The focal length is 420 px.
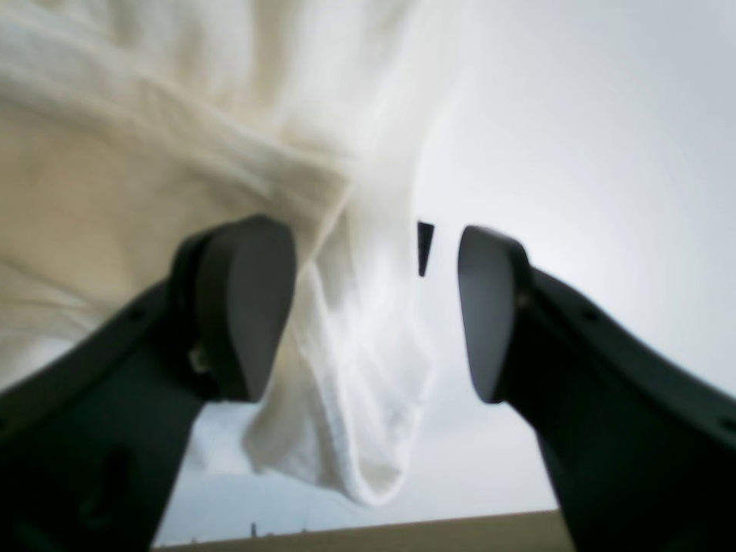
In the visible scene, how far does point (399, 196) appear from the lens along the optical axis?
6.40 inches

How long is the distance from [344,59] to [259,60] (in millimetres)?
29

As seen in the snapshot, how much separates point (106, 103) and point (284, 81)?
0.06m

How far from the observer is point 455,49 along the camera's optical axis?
0.511 feet

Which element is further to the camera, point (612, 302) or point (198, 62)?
point (612, 302)

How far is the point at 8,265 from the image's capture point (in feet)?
0.47

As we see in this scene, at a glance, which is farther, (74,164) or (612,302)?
(612,302)

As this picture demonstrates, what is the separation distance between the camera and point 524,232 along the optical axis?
7.14 inches

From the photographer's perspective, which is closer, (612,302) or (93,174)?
(93,174)

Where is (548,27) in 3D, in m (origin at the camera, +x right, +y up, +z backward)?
(0.069, 0.095, -0.160)

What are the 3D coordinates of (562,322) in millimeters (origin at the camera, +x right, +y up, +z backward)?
(34, -8, -74)

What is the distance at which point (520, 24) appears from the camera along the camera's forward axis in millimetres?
158

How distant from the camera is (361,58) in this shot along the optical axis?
0.15m

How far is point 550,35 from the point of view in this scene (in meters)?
0.16

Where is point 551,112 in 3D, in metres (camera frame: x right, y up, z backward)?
(0.074, 0.066, -0.169)

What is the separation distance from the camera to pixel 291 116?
0.14m

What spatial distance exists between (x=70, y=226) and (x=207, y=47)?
0.07 m

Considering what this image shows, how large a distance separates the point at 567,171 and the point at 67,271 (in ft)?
0.64

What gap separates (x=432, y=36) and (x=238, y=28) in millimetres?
68

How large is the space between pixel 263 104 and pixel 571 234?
0.14 meters

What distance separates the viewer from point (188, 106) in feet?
0.44
